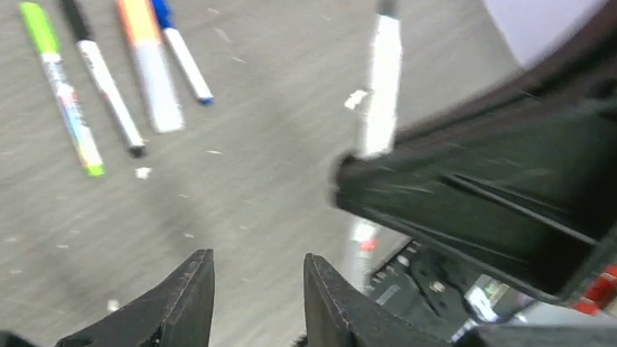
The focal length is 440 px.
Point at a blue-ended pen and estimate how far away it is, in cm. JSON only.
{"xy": [171, 36], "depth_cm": 37.5}
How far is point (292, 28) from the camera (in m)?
0.439
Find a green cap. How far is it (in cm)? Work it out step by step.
Pixel: (37, 24)
Opposite edges: (29, 3), (50, 52)
Span in the image = sqrt((50 - 29)^2 + (52 - 3)^2) = 53 px
True span ≈ 4.1 cm
Depth = focal length * true span / span in the image = 440 * 4.1 / 53 = 34.0 cm
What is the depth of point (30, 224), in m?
0.313
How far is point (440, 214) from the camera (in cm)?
14.5
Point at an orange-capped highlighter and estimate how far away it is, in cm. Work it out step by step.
Pixel: (137, 13)
Opposite edges: (137, 65), (165, 57)
Span in the image = sqrt((165 - 137)^2 + (65 - 57)^2) = 29 px
True span ≈ 2.4 cm
Depth = focal length * true span / span in the image = 440 * 2.4 / 29 = 36.4 cm
